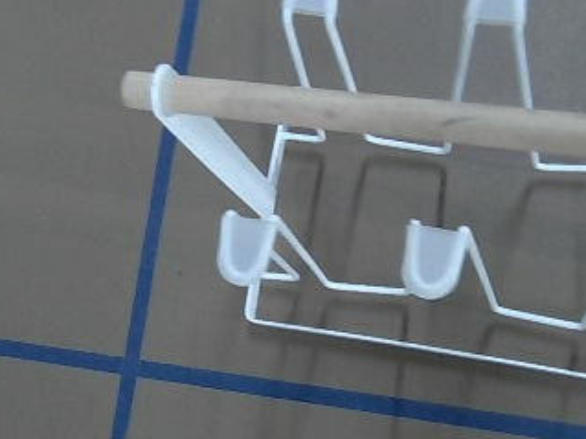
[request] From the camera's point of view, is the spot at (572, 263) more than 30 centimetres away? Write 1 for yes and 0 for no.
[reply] 1
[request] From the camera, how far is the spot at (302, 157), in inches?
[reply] About 18.7 inches
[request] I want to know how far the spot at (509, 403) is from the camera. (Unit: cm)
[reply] About 42.3 centimetres
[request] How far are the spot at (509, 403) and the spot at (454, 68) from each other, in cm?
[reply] About 18.0 centimetres
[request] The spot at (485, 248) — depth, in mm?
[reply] About 441 millimetres
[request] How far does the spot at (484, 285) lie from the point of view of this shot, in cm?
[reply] About 43.3 centimetres
